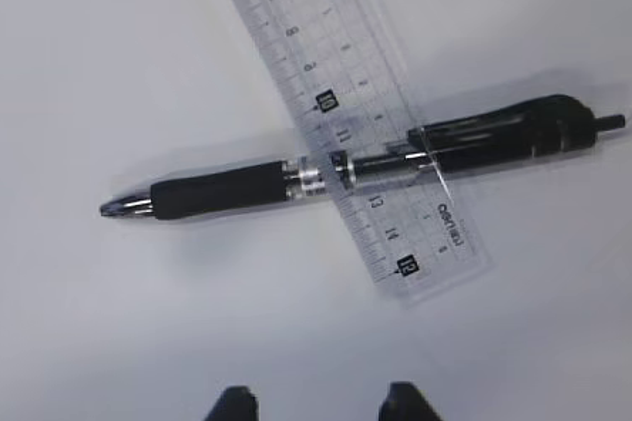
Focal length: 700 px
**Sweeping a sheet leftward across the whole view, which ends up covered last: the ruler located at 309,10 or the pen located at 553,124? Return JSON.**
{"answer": "the ruler"}

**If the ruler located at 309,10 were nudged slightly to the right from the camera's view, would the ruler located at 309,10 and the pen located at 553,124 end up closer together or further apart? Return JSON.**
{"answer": "closer together"}

